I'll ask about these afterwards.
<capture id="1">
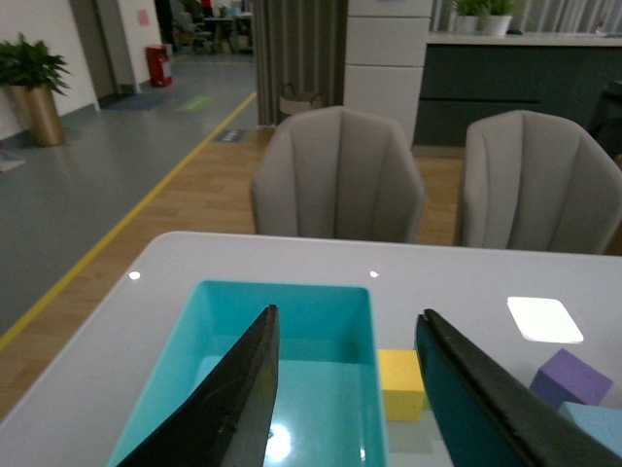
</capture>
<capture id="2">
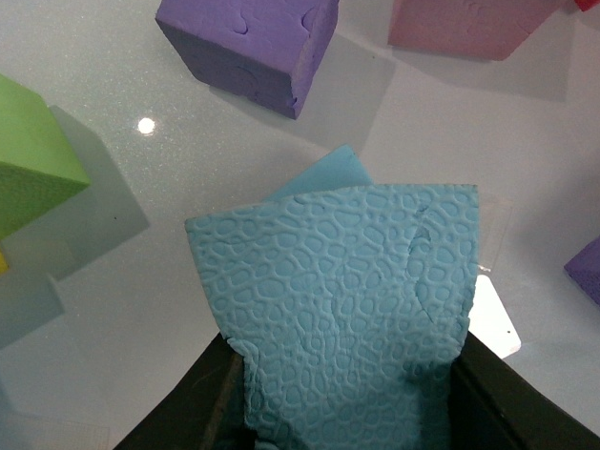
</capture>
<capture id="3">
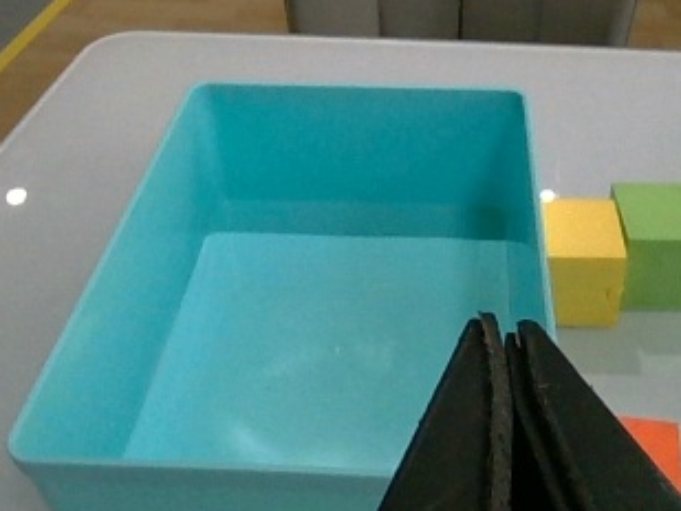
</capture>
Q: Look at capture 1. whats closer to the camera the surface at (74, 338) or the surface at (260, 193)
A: The surface at (74, 338)
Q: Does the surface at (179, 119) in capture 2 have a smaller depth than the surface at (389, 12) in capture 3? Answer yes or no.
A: Yes
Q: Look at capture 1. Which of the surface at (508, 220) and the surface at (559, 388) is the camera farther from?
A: The surface at (508, 220)
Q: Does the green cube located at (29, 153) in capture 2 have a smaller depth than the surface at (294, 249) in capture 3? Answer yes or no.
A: Yes
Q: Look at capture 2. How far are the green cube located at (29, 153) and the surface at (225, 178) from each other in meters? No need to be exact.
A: 0.09m
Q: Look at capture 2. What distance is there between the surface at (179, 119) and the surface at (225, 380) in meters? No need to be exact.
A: 0.18m
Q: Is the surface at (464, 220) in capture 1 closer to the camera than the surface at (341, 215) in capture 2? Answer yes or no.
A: No
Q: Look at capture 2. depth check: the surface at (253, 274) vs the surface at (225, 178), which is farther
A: The surface at (225, 178)
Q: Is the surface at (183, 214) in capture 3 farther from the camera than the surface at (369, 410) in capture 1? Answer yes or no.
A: Yes
